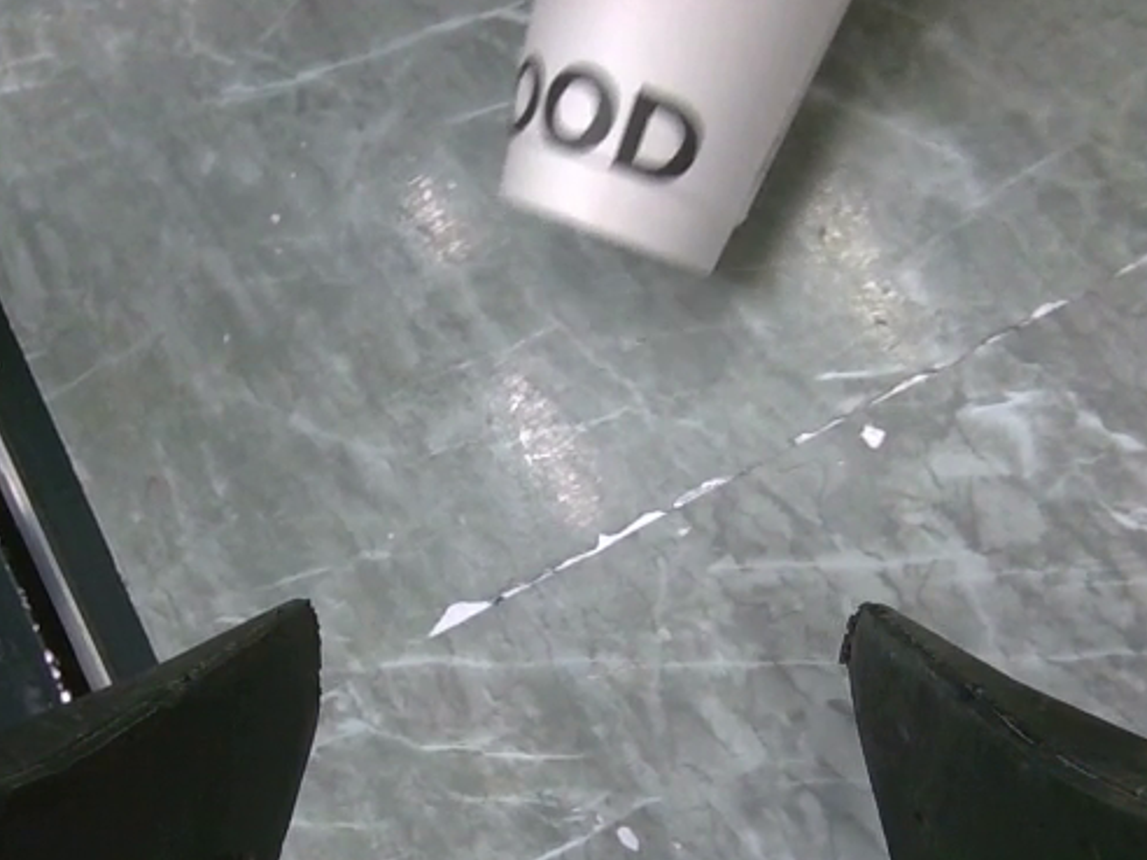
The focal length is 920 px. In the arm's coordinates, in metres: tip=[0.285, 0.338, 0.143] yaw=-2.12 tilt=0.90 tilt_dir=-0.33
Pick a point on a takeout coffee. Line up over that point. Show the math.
Takeout coffee: at (670, 50)
Spot straight below the gripper: (720, 566)
Offset right in the image ≈ 0.001 m
Offset up in the image ≈ 0.119 m
Image right, in the arm's axes = (cos(yaw), sin(yaw)) = (cos(-2.12), sin(-2.12)) = (-0.522, -0.853)
Image up, in the arm's axes = (-sin(yaw), cos(yaw)) = (0.853, -0.522)
Move = offset right × image right + offset up × image up = 0.001 × (-0.522, -0.853) + 0.119 × (0.853, -0.522) = (0.101, -0.063) m
New position = tip + move = (0.285, 0.338) + (0.101, -0.063) = (0.386, 0.275) m
Length of the move = √(0.101² + (-0.063)²) = 0.119 m
Lined up already (within 0.02 m)? 0.119 ≥ 0.02, so no
